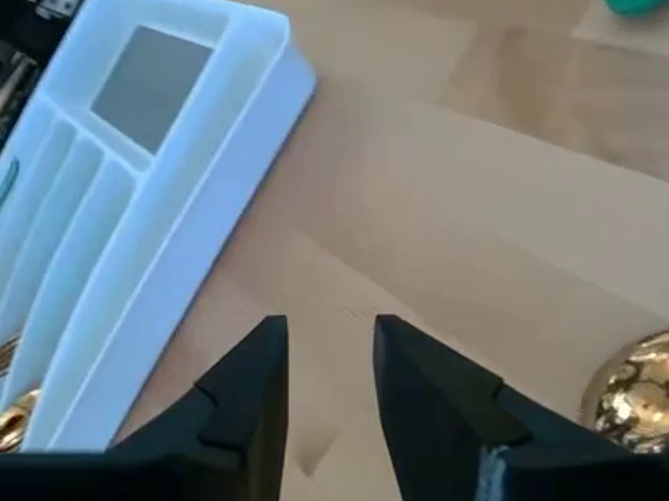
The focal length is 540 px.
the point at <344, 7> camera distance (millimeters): 347
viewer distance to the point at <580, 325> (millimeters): 214
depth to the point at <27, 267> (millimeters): 422
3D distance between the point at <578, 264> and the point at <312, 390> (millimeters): 136
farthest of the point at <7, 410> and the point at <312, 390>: point at <7, 410>
